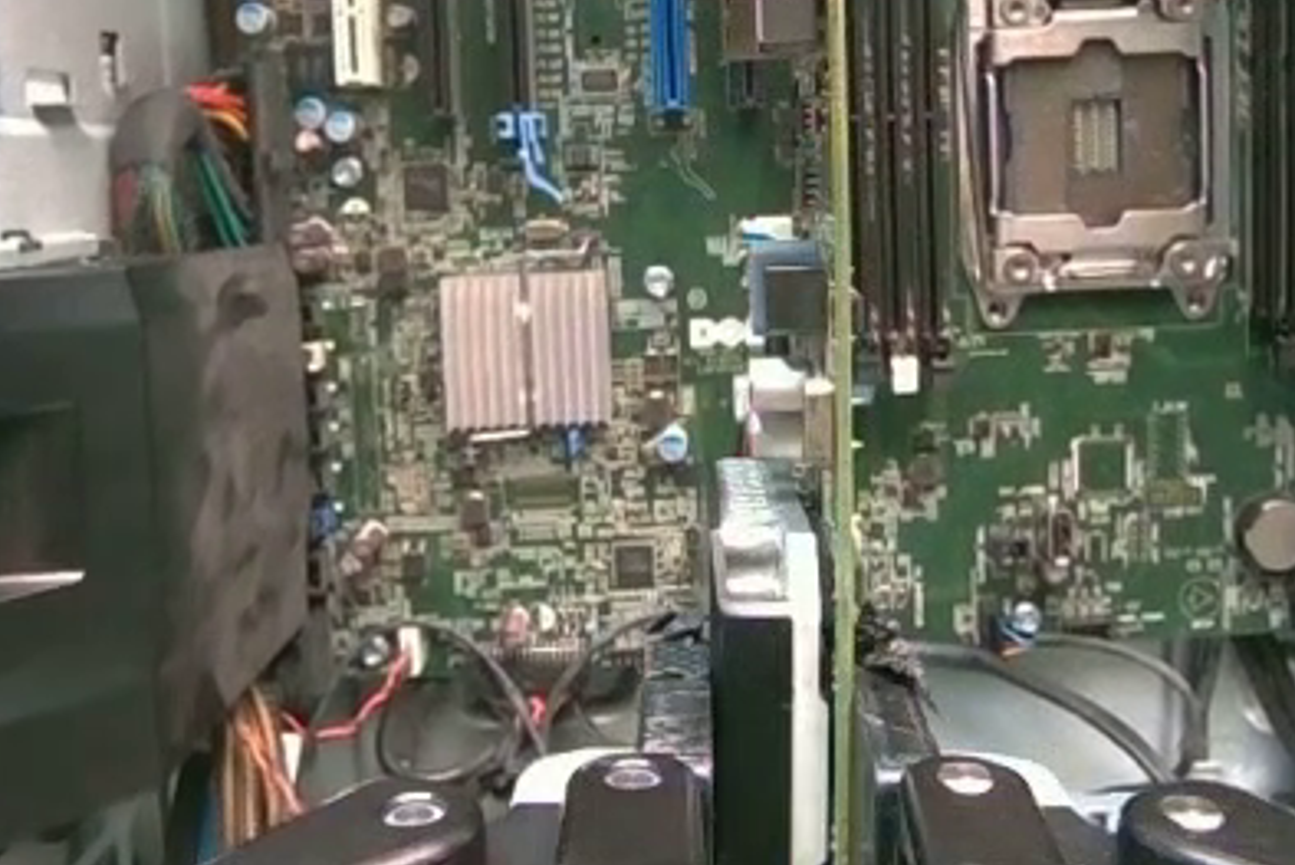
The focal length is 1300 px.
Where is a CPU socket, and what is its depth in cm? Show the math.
Pixel: (1092, 83)
Endpoints: (959, 137), (1225, 132)
Apparent span = √((1225 − 959)² + (137 − 132)²) = 266 px
Actual span ≈ 7.4 cm
Depth = focal length × actual span ÷ apparent span = 1300 × 7.4 ÷ 266 = 36.2 cm
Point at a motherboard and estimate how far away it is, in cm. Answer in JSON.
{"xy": [1092, 152], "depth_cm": 35.3}
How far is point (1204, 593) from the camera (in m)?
0.37
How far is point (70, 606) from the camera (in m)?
0.23
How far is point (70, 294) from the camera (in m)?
0.22
